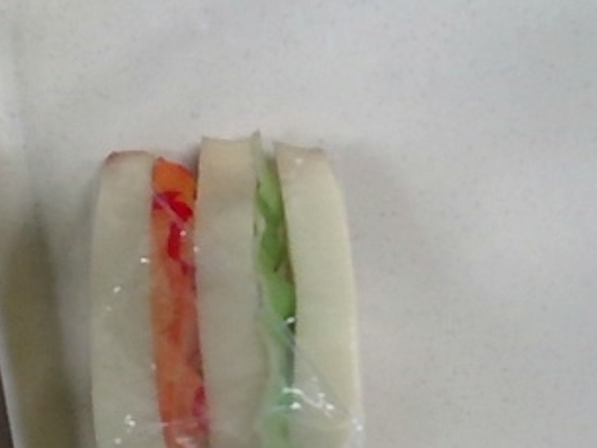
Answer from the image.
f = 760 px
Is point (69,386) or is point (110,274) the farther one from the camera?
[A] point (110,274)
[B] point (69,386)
B
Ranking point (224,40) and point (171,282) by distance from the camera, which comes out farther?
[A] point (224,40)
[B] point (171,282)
A
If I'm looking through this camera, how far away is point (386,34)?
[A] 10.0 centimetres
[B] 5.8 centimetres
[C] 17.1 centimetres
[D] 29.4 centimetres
C
